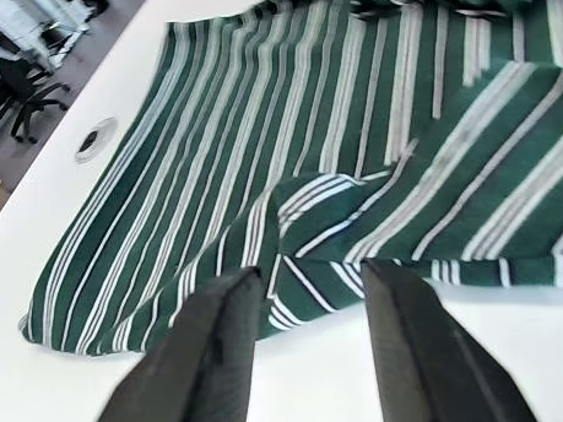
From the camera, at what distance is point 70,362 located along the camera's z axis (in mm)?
241

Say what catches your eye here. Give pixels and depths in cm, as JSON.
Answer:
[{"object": "folded sleeve", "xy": [361, 225], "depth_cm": 17.6}]

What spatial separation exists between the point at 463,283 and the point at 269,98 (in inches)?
8.37

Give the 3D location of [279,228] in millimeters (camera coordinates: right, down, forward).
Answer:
(-1, 9, 191)

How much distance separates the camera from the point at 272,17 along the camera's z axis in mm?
377

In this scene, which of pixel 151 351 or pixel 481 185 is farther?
pixel 481 185

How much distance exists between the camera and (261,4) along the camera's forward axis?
394mm

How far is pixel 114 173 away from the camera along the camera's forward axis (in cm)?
36.5

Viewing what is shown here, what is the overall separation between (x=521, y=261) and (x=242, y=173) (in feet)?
0.589

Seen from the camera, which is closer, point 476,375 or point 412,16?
point 476,375

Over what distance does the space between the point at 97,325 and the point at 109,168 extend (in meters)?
0.188

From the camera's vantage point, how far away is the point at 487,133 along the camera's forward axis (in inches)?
6.78

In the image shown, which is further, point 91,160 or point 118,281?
point 91,160

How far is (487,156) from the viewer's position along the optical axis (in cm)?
16.6

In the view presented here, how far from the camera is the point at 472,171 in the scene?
166 mm

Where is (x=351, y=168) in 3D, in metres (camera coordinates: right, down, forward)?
(0.040, -0.023, 0.215)

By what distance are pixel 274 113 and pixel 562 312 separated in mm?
220

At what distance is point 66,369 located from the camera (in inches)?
9.39
